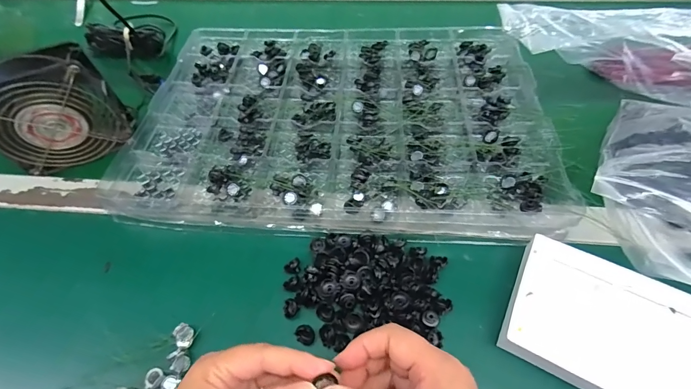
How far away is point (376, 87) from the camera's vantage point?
444 mm

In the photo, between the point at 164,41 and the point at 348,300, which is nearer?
the point at 348,300

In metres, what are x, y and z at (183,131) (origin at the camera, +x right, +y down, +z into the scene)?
(-0.188, -0.072, 0.414)

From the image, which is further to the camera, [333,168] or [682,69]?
[682,69]

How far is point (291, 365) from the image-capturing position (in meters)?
0.213

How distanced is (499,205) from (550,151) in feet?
0.254

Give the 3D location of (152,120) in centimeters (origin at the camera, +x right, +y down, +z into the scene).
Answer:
(-22.0, -8.4, 40.8)

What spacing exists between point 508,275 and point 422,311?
0.273 ft

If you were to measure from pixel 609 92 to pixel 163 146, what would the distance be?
54.6 centimetres

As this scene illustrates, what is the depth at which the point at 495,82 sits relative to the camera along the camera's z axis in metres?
0.440

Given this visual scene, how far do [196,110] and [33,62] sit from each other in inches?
6.15

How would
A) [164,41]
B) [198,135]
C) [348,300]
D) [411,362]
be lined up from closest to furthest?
1. [411,362]
2. [348,300]
3. [198,135]
4. [164,41]

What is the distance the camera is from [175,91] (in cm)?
44.9

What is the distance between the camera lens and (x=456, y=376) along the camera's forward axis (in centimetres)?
19.4

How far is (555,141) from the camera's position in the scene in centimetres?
35.7

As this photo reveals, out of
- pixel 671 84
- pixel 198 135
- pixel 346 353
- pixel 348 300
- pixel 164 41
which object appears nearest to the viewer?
pixel 346 353

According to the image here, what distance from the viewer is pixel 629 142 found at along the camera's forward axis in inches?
12.32

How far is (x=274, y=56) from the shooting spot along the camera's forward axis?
1.588 feet

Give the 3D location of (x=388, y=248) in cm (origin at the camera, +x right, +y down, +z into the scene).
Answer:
(3.9, 4.9, 32.7)

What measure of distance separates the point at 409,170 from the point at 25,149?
1.339ft

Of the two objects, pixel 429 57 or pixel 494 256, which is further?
pixel 429 57

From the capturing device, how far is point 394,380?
0.794 feet

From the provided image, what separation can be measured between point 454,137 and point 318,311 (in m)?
0.231
